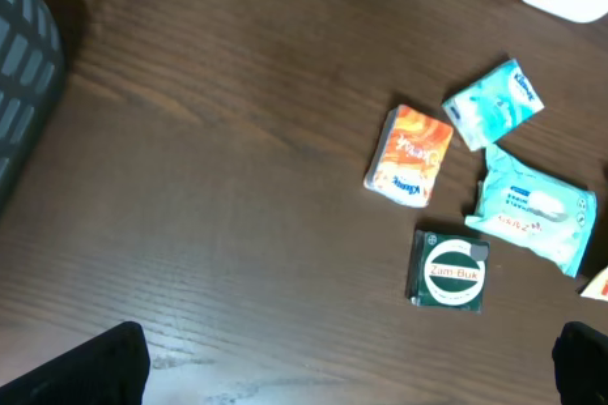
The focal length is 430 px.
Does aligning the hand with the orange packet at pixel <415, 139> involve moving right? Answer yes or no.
yes

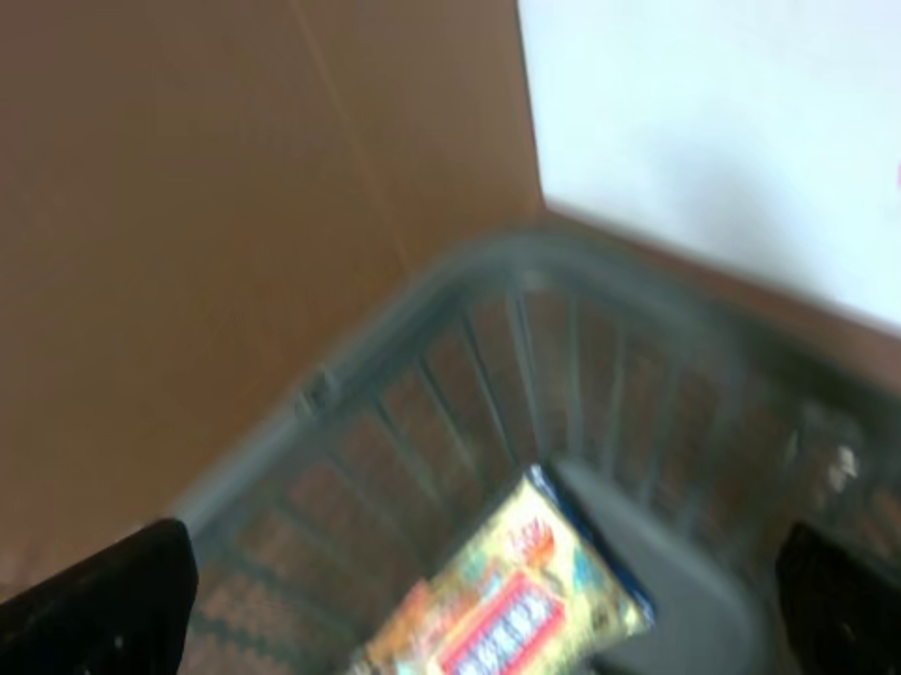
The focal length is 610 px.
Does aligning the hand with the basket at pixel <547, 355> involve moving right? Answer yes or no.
yes

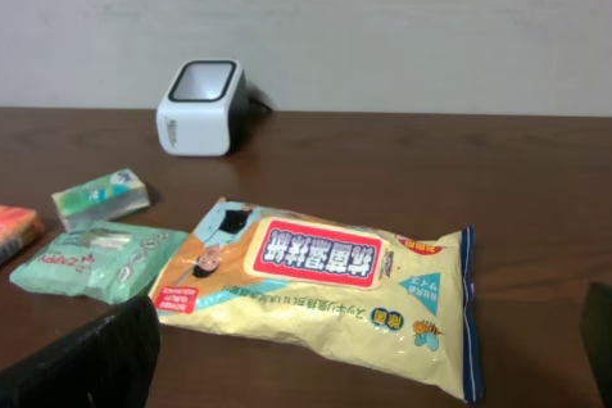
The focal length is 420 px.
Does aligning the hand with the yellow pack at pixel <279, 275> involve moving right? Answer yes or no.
no

